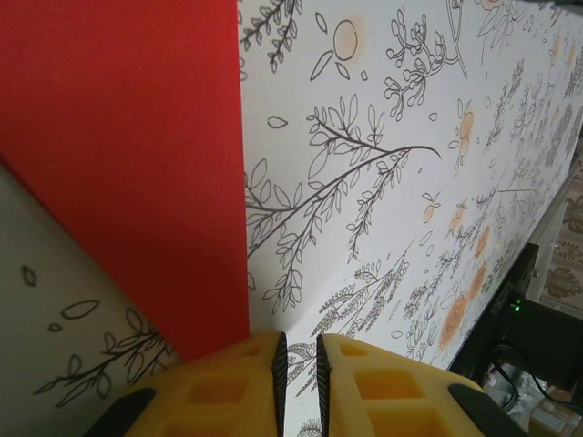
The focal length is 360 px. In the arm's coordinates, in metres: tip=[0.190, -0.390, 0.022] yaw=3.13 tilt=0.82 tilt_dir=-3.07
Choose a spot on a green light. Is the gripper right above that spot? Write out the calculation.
Green light: pixel (517, 309)
Going straight down, the gripper lands at: (281, 336)
Error right in the picture ≈ 0.275 m
Error up in the picture ≈ -0.134 m (measured in the arm's xy plane; from this camera angle, the point appears above the landing spot)
Picture right, in the arm's axes = (cos(yaw), sin(yaw)) = (cos(3.13), sin(3.13)) = (-1.000, 0.012)
Picture up, in the arm's axes = (-sin(yaw), cos(yaw)) = (-0.012, -1.000)
Move = error right × picture right + error up × picture up = 0.275 × (-1.000, 0.012) + (-0.134) × (-0.012, -1.000) = (-0.273, 0.137) m
Target = tip + move = (0.190, -0.390) + (-0.273, 0.137) = (-0.083, -0.253) m
Distance to move = √((-0.273)² + 0.137²) = 0.305 m
Lined up (within 0.02 m)? 0.305 ≥ 0.02, so no
